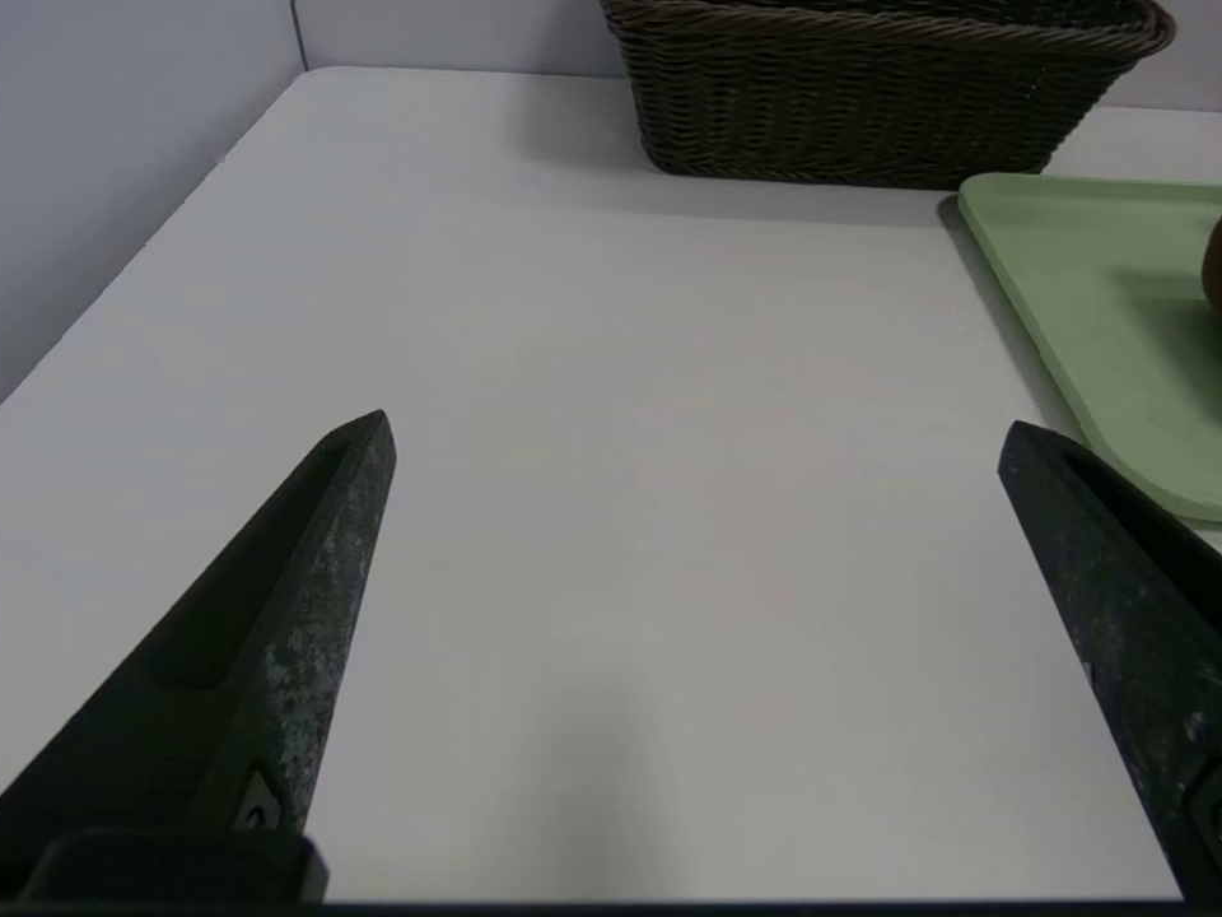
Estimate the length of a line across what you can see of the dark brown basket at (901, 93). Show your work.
True size ≈ 24.6 cm
Opposite edges: (634, 94), (1102, 94)
Size in the image = 1102 - 634 = 468 px
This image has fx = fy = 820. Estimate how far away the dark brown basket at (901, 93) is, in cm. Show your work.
Distance from the camera = focal length · true size / size in the image = 820 · 24.6 / 468 = 43.1 cm
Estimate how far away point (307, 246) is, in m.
0.41
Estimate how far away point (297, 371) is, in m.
0.34
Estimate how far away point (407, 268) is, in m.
0.40
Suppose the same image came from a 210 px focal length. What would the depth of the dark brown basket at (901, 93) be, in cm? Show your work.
Distance from the camera = focal length · true size / size in the image = 210 · 24.6 / 468 = 11.0 cm
